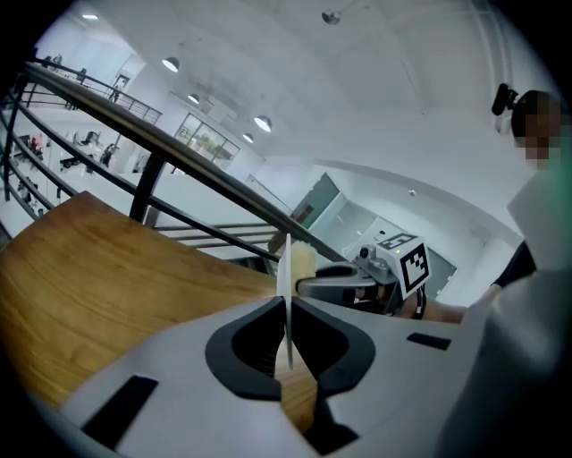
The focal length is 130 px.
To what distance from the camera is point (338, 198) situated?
387.9cm

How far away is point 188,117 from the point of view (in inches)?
155.88

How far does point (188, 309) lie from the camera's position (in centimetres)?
26.3

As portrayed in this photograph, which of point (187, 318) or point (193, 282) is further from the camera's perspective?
point (193, 282)

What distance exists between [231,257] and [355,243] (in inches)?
115.58

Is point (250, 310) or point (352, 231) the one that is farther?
point (352, 231)

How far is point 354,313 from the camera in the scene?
69 mm

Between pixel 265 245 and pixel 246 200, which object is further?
pixel 265 245

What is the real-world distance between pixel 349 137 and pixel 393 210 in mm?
2047

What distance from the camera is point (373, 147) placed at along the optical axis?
163.0 cm

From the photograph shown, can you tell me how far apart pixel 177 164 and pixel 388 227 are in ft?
12.298

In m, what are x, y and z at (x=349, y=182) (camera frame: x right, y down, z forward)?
(1.867, -1.349, 3.658)

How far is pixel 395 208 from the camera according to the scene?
274.7cm

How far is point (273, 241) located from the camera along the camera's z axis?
2501mm

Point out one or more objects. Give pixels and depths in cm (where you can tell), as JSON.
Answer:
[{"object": "plate", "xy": [288, 278], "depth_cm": 10.6}, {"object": "sponge", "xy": [303, 262], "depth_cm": 18.1}, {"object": "bench", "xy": [90, 269]}]

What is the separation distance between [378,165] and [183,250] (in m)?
2.137

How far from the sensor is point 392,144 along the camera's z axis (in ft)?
4.580

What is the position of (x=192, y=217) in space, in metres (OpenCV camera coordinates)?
(-0.376, -0.044, 0.485)
